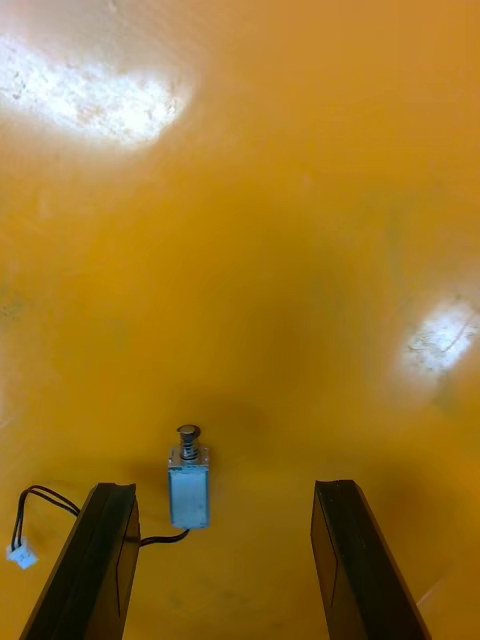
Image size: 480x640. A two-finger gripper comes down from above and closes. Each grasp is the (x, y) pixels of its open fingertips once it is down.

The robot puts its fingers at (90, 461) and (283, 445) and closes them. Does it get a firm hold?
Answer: Yes

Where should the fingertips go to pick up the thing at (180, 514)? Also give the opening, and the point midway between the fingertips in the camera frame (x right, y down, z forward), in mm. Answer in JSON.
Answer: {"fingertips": [[130, 471], [247, 463]], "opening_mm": 34, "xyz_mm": [-12, 45, 113]}

